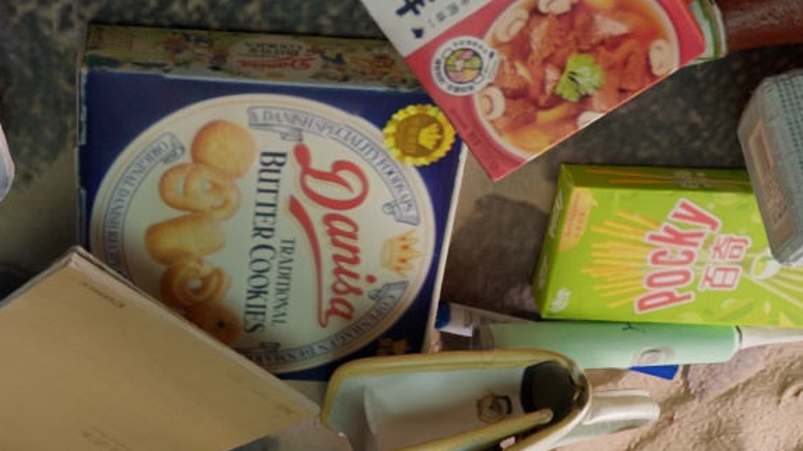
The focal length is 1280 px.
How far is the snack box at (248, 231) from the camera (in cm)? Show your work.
Edge pixels: (77, 209), (456, 209)
Actual span across the line of sight ~ 18.6 cm
Span in the image = 456 - 77 = 379 px
Depth = focal length * actual span / span in the image = 1280 * 18.6 / 379 = 62.8 cm
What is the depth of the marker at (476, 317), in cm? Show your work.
Edge pixels: (435, 315), (681, 366)
Actual span across the line of sight ~ 13.7 cm
Span in the image = sqrt((681 - 435)**2 + (366 - 315)**2) = 251 px
Depth = focal length * actual span / span in the image = 1280 * 13.7 / 251 = 69.9 cm
